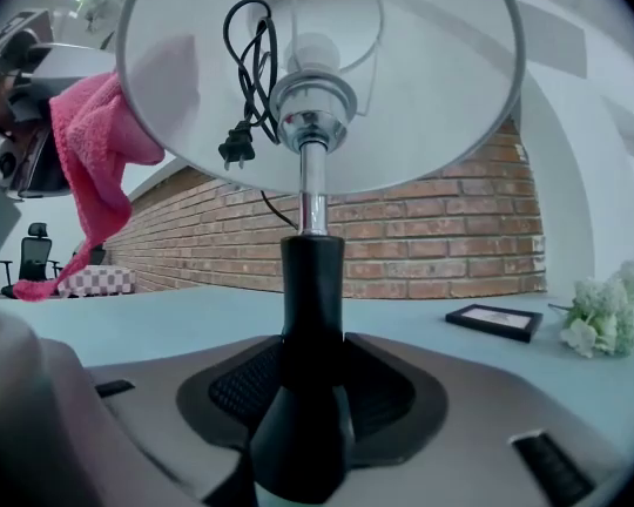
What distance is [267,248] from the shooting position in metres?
0.634

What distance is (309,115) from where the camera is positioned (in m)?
0.087

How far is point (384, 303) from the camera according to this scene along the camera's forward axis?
0.452 metres

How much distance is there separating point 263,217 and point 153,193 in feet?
4.154

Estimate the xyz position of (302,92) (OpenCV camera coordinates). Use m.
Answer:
(-0.009, -0.102, 0.086)

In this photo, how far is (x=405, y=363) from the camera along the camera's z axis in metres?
0.066

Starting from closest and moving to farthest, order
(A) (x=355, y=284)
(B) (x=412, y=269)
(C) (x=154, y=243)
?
(B) (x=412, y=269) → (A) (x=355, y=284) → (C) (x=154, y=243)

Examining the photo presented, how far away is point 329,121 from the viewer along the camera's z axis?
90mm

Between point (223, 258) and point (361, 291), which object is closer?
point (361, 291)

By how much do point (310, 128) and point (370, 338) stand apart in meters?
0.130

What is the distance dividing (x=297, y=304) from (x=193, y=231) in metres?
0.975

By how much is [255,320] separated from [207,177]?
846mm

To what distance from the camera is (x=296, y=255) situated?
0.091 meters

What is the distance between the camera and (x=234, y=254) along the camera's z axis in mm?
691

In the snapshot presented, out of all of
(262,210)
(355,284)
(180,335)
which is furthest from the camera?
(262,210)

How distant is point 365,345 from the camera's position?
8.9 cm

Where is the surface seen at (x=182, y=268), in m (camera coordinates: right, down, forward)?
(-0.743, 0.089, 0.834)

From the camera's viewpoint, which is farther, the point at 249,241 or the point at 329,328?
the point at 249,241

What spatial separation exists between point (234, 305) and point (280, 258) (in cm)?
23.5

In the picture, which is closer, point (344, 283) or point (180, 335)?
point (180, 335)

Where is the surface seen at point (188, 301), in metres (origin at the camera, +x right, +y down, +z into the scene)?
(-0.369, 0.142, 0.435)

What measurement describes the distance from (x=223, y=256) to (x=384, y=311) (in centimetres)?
66.2

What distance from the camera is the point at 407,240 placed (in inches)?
18.61
